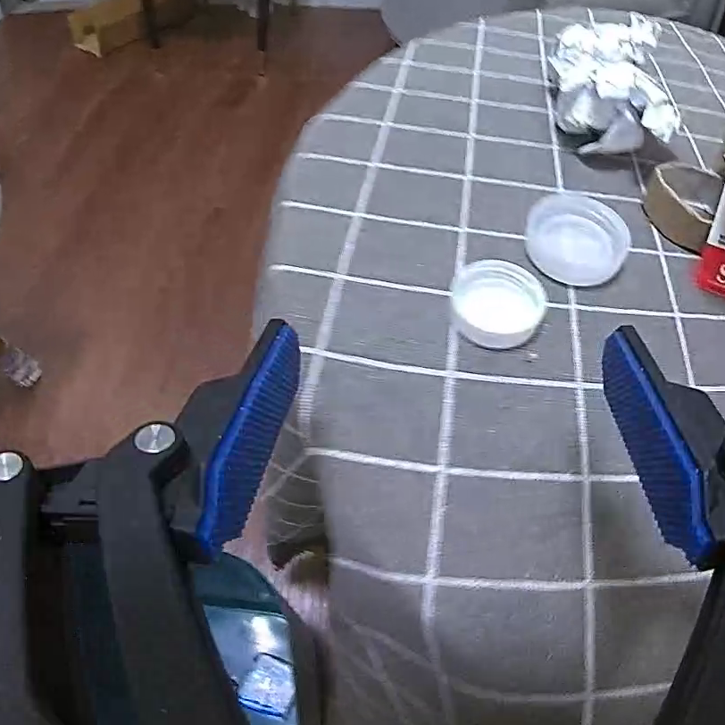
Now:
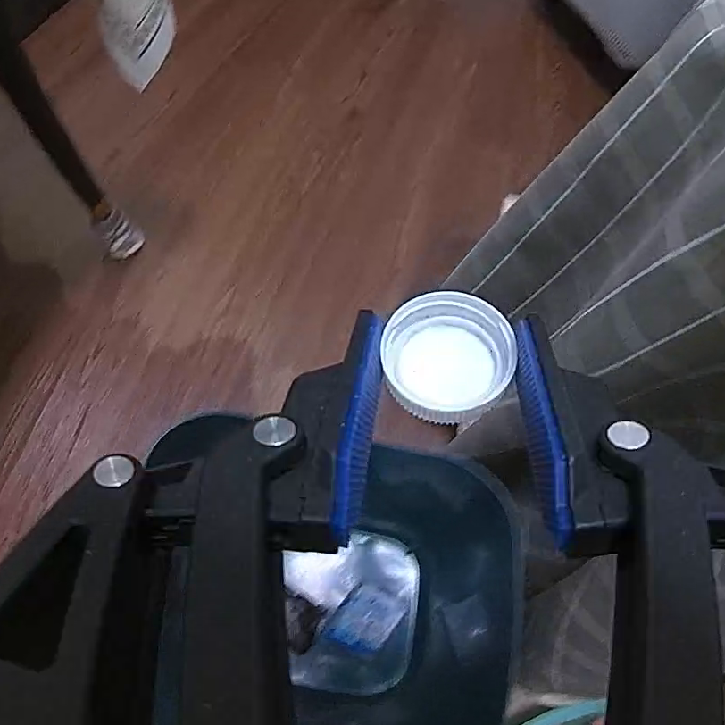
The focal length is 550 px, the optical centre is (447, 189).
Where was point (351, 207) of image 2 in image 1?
[215, 308]
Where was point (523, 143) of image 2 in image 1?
hidden
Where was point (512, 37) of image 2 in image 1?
hidden
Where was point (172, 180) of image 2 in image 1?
[61, 307]
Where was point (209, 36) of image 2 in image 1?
[84, 158]
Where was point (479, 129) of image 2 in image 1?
hidden
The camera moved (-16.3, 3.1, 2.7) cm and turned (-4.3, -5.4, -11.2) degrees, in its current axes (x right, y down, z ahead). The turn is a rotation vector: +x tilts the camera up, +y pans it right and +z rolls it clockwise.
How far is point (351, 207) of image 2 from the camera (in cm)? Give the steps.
Match in image 1: (215, 308)
Lens distortion: too large to triangulate
Depth ≈ 78.8 cm
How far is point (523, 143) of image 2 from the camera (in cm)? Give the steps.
Match in image 1: hidden, so can't triangulate
Depth ≈ 95.9 cm
